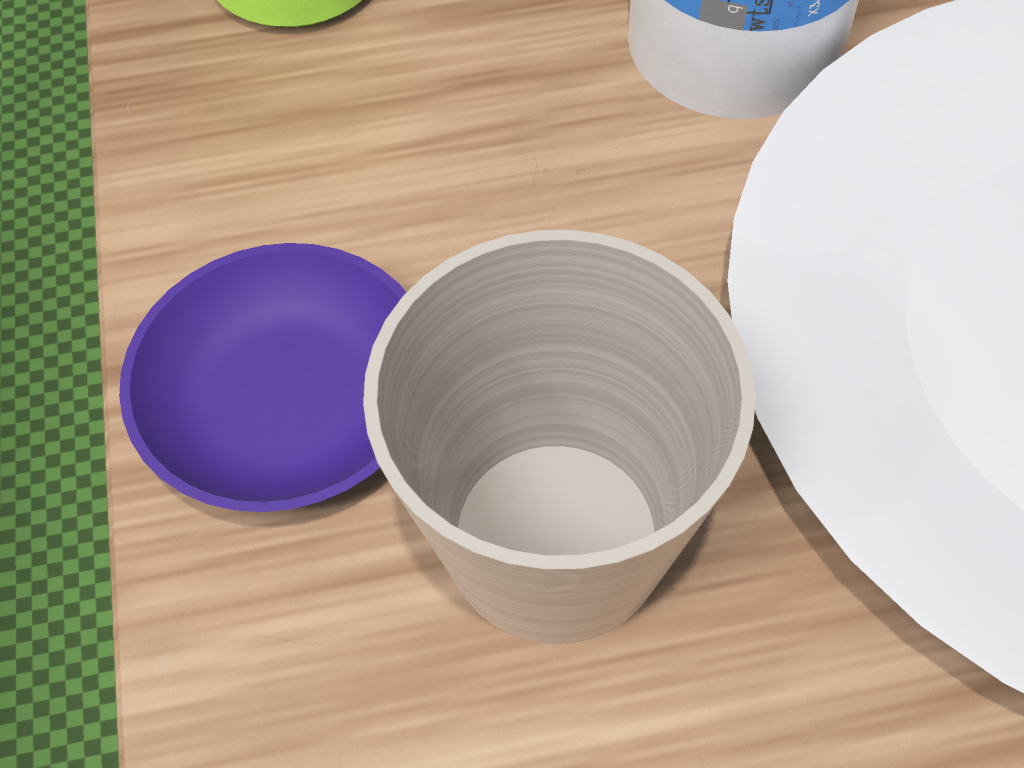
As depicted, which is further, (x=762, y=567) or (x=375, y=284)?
(x=375, y=284)

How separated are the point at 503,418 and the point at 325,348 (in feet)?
0.220

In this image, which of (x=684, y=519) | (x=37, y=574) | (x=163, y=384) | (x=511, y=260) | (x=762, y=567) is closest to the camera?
(x=684, y=519)

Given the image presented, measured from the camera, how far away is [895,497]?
340 mm

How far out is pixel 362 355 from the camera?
1.241 feet

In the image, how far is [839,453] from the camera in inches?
13.55

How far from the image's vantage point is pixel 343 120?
1.415 ft

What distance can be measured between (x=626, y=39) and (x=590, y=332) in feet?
0.550

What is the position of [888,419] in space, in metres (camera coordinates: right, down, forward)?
(0.107, 0.010, 0.358)

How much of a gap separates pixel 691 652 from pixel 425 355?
4.26 inches

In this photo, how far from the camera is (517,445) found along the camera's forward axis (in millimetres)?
358

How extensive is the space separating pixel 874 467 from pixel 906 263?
0.258 feet

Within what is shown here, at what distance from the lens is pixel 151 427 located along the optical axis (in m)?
0.357

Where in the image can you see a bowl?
(259, 377)

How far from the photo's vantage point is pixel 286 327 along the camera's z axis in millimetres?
384

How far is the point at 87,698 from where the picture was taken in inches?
39.74

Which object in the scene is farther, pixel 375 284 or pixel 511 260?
pixel 375 284

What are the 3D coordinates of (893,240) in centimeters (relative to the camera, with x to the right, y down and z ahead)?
(11.9, -4.5, 39.3)
